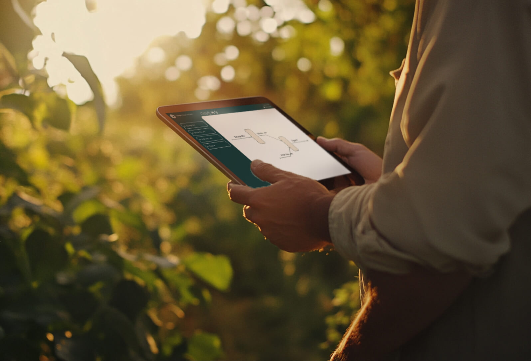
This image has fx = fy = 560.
The longest measurement of the green leaf @ (91, 83) is around 8 cm.
Measured from the camera, the green leaf @ (91, 83) is 59 cm away.
The physical length of the tablet @ (254, 140) comes to roughly 27 cm.
